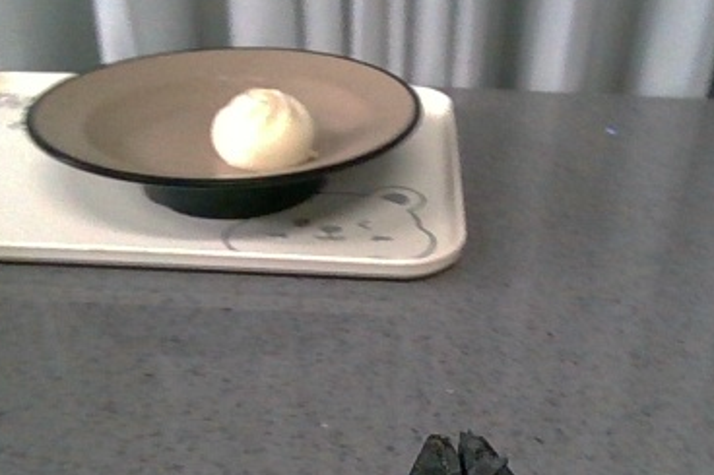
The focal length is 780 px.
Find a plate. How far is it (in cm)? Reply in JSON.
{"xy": [130, 119], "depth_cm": 48.4}
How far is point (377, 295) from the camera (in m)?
0.379
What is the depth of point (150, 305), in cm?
36.7
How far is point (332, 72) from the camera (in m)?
0.532
